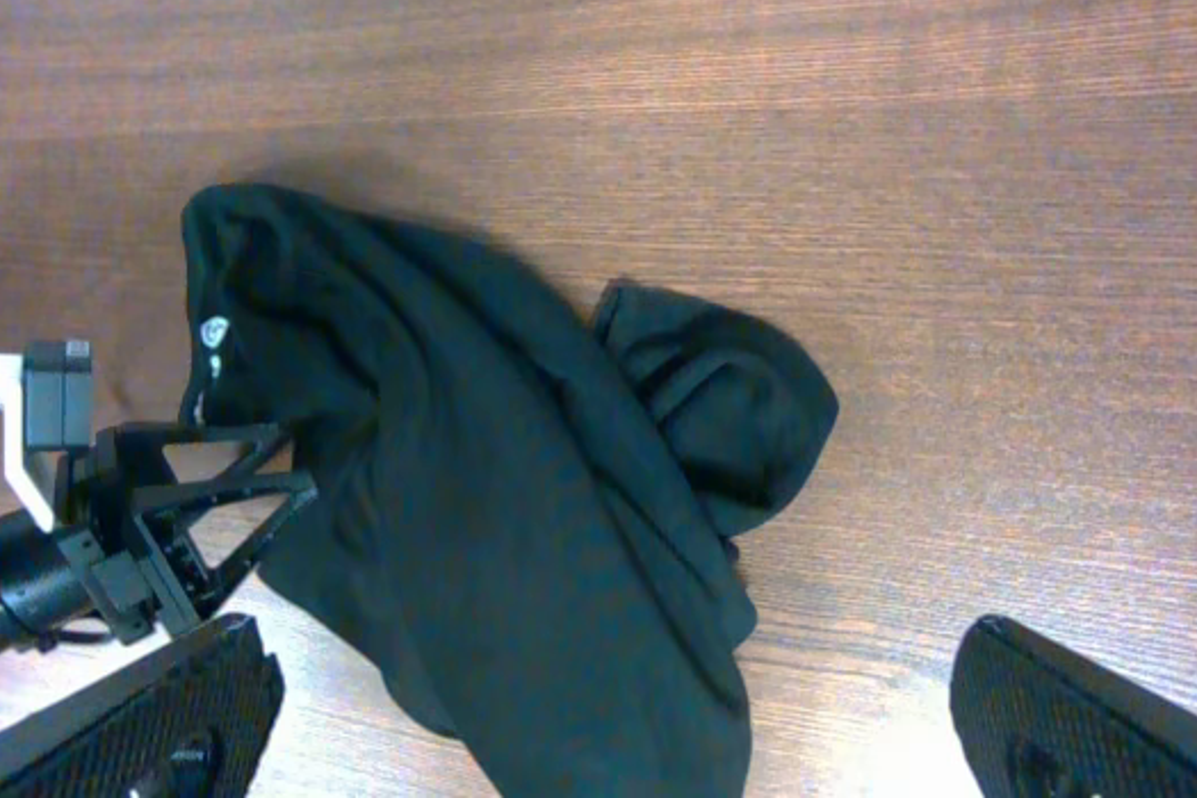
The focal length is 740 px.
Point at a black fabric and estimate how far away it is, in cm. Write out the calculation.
Position in the image: (543, 454)
Edges: (406, 710), (525, 267)
Size in pixels = √((525 - 406)² + (710 - 267)²) = 459 px
Physical size ≈ 23.9 cm
Distance = focal length × physical size / size in pixels = 740 × 23.9 / 459 = 38.5 cm
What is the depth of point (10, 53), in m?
0.522
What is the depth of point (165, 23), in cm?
48.5
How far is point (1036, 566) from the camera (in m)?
0.323
